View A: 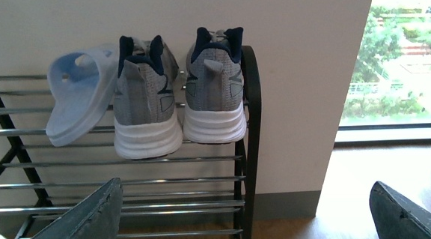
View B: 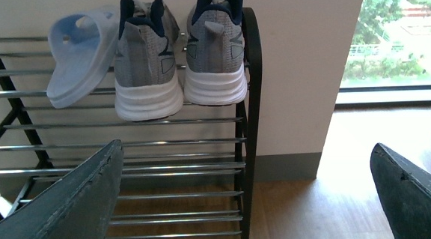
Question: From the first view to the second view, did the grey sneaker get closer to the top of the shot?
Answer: yes

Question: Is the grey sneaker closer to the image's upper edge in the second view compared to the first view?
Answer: yes

